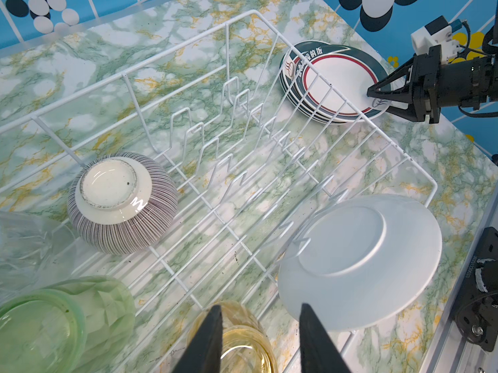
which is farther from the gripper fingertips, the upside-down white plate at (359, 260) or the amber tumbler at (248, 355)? the upside-down white plate
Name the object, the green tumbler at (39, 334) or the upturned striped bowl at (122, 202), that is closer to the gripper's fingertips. the green tumbler
